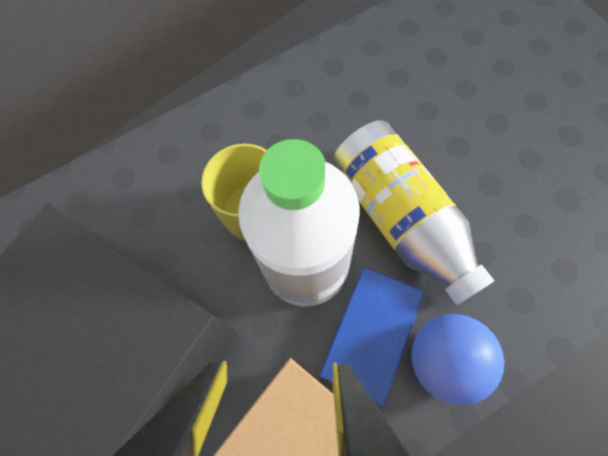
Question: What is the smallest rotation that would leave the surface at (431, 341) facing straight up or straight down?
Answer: 50°.

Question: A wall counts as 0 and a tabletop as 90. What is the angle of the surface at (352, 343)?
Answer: 90°.

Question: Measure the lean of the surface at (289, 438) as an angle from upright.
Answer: 90°.

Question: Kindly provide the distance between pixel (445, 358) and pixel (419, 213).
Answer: 0.10 m.

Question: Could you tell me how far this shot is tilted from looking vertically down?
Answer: 21°.

